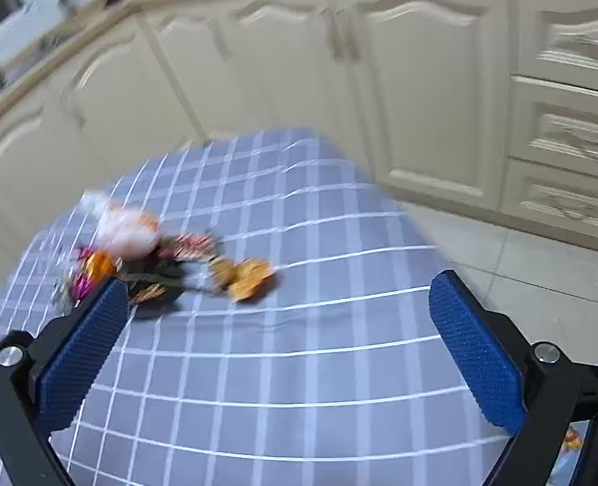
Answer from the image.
Looking at the surface at x=309, y=231 and the surface at x=22, y=200, the one further back is the surface at x=22, y=200.
The surface at x=183, y=293 appears at a camera distance of 32.3 centimeters.
The distance from the camera to the surface at x=138, y=415 is 26.0 centimeters.
The surface at x=290, y=145 appears at a camera distance of 40.2 centimeters.
As the crow flies, the surface at x=107, y=86 to the surface at x=290, y=145 is 107.9 centimeters.
